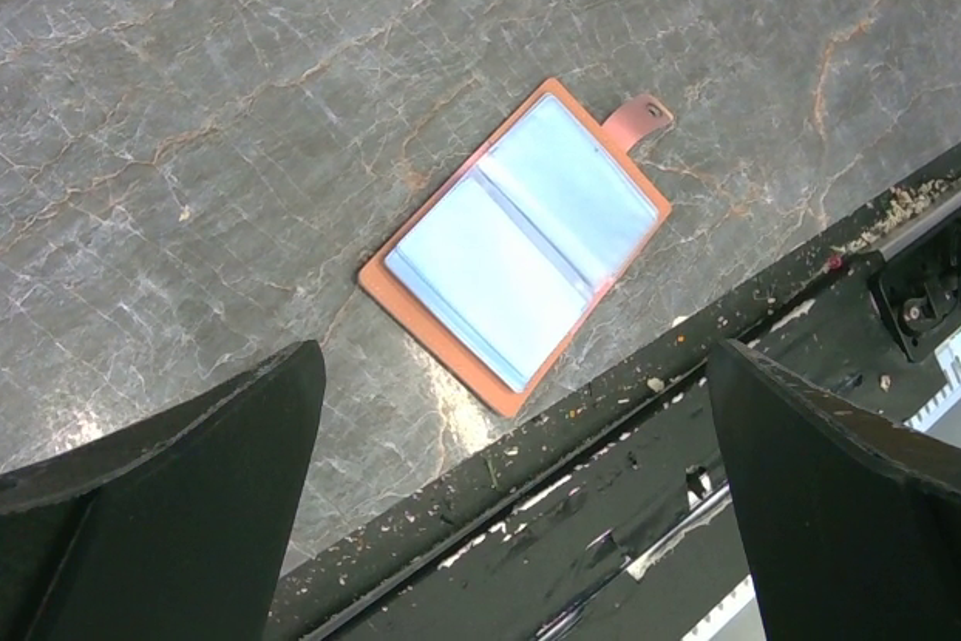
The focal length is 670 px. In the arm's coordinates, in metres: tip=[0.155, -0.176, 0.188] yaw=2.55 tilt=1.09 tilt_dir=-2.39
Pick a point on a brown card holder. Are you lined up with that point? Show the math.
Brown card holder: at (641, 116)
Spot straight below the gripper: (363, 369)
Offset right in the picture ≈ 0.143 m
Offset up in the picture ≈ 0.138 m
Picture right, in the arm's axes = (cos(yaw), sin(yaw)) = (cos(2.55), sin(2.55)) = (-0.830, 0.558)
Picture up, in the arm's axes = (-sin(yaw), cos(yaw)) = (-0.558, -0.830)
Move = offset right × picture right + offset up × picture up = 0.143 × (-0.830, 0.558) + 0.138 × (-0.558, -0.830) = (-0.196, -0.035) m
Goal = tip + move = (0.155, -0.176) + (-0.196, -0.035) = (-0.041, -0.211) m
Length of the move = √((-0.196)² + (-0.035)²) = 0.199 m
Lined up (within 0.02 m)? 0.199 ≥ 0.02, so no
